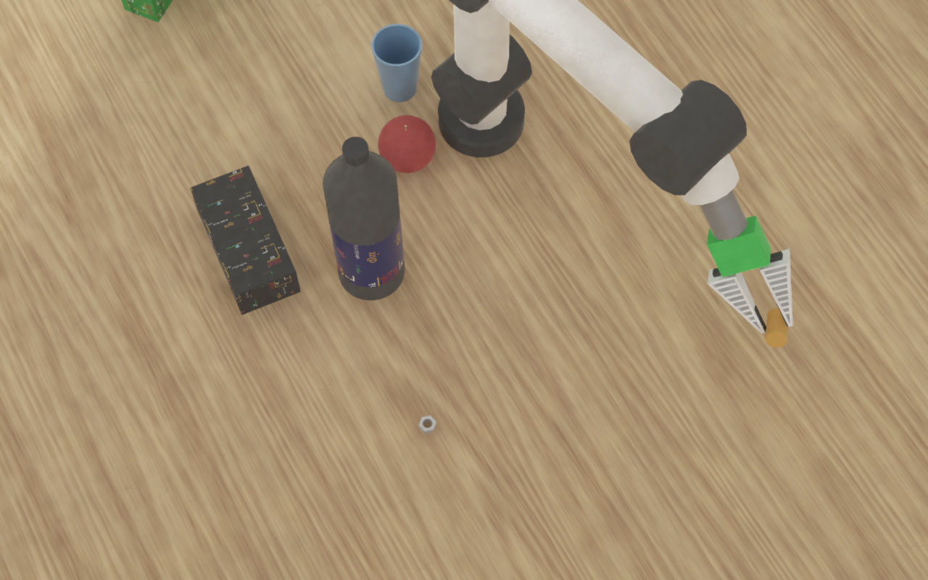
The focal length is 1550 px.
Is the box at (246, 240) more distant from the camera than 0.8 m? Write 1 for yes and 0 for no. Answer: 1
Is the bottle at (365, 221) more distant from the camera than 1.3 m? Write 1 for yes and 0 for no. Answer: 1
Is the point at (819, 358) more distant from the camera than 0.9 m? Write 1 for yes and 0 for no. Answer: 1
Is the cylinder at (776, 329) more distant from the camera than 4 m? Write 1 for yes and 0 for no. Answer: 0
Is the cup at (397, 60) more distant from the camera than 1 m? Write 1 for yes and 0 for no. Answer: 1
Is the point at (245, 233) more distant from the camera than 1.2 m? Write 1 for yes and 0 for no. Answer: 1
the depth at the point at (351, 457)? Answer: ~1.93 m
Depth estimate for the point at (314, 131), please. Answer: ~2.14 m
